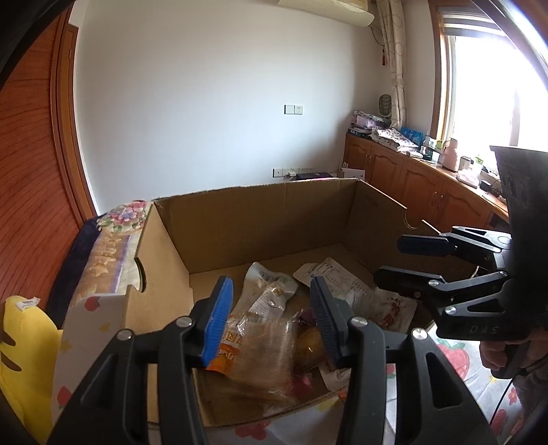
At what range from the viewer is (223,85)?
4.487 ft

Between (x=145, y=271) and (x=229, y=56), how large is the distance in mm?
1775

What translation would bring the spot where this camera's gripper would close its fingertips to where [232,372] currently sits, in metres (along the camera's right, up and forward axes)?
(-0.038, -0.104, 0.032)

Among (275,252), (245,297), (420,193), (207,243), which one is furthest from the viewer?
(420,193)

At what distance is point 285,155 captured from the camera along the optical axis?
1871 mm

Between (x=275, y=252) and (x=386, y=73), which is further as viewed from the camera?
(x=386, y=73)

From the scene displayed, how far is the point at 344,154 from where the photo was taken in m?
2.010

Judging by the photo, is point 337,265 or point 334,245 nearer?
point 337,265

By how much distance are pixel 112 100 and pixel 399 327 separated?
205.4cm

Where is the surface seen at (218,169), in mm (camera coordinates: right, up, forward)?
(-476, 509, 1762)

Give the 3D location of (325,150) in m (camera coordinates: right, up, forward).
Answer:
(0.529, 0.757, 1.948)

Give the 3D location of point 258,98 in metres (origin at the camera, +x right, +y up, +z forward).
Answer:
(-0.120, 1.070, 1.509)

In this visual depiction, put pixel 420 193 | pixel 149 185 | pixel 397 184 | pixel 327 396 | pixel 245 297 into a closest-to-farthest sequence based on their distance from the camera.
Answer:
pixel 327 396 → pixel 245 297 → pixel 420 193 → pixel 397 184 → pixel 149 185

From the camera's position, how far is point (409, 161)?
1257 mm

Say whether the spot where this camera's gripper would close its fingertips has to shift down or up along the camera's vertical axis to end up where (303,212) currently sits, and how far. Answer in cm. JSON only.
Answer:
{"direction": "up", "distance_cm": 5.6}

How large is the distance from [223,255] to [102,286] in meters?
0.490

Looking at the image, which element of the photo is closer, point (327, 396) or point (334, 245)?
point (327, 396)

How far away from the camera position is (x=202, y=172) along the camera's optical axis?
1729 millimetres

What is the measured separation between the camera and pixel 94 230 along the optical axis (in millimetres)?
674

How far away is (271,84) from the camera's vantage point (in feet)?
4.801

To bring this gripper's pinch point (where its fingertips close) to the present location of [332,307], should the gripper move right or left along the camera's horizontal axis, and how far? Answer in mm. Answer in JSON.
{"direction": "right", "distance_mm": 26}

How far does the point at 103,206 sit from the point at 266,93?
1.822m

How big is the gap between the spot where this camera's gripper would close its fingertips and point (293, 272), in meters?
0.183

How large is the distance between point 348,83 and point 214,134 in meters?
1.363

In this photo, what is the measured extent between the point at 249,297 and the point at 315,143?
1909 millimetres

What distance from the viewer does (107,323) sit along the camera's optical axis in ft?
0.650

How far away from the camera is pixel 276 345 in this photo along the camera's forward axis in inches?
6.79
